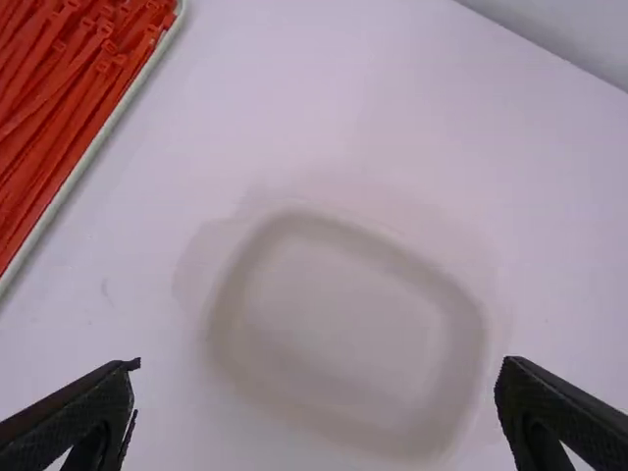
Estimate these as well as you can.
<question>Given the gripper's current pointing direction, how far ahead of the fingertips is the small white rounded container at column 342, row 324? Report lengths in cm. A rough figure will do. Tell me briefly.</question>
<answer>Approx. 16 centimeters.</answer>
<question>Checking alignment with the small white rounded container at column 342, row 324: does the arm go left or right? Tell me briefly.</question>
<answer>Easy: right.</answer>
